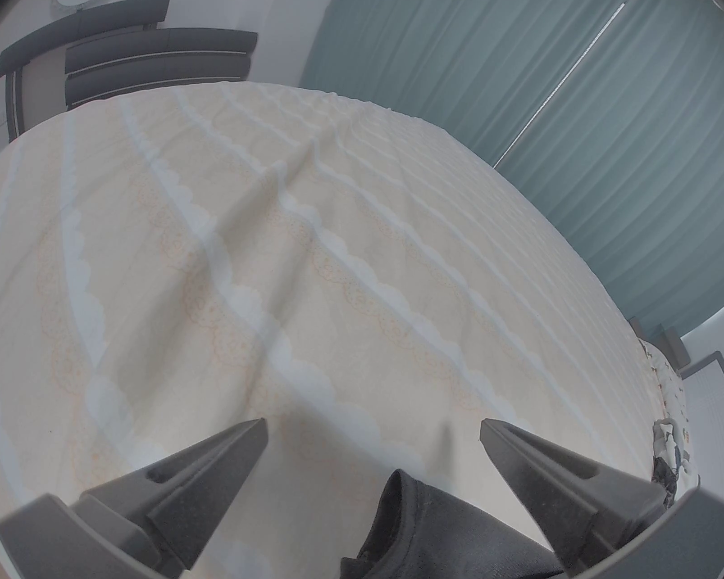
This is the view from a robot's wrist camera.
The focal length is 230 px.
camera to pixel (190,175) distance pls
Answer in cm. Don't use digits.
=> Fifteen centimetres
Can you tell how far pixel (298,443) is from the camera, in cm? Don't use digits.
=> Eight centimetres
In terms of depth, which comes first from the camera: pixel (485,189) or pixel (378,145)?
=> Pixel (378,145)
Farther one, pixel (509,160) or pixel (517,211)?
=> Pixel (509,160)
